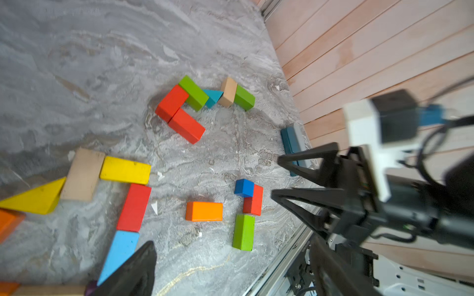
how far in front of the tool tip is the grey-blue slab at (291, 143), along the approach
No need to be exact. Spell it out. thirty-nine centimetres
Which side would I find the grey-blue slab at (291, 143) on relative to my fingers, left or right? right
